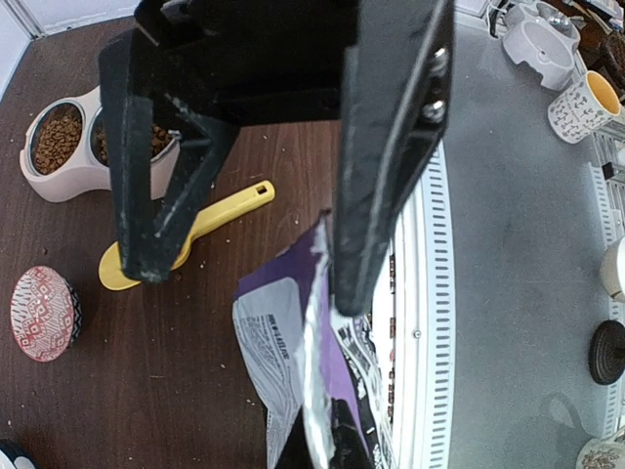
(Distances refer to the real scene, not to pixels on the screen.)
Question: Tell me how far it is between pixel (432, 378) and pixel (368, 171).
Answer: 38.0 centimetres

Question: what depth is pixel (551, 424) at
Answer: 36.5 centimetres

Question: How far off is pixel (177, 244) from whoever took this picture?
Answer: 10.6 centimetres

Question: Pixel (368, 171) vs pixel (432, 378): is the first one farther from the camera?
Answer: no

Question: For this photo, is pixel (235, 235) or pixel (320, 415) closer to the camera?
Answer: pixel (320, 415)

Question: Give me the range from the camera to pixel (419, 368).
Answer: 37.2 centimetres

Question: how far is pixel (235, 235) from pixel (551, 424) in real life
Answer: 53.7 centimetres

